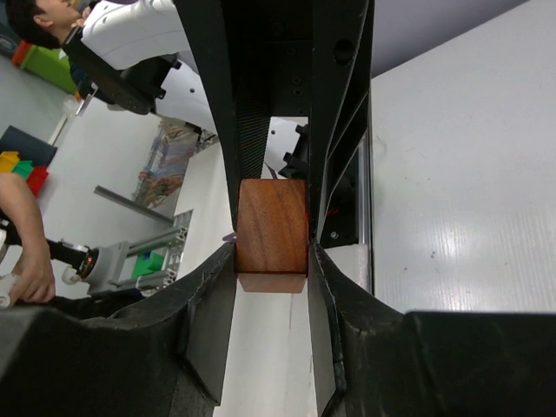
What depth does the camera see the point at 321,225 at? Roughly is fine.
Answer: About 0.16 m.
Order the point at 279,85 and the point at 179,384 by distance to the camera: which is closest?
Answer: The point at 179,384.
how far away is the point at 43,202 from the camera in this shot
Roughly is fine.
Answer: About 1.74 m.
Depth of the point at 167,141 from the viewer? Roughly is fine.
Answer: About 2.14 m.
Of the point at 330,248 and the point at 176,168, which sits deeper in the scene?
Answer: The point at 176,168.
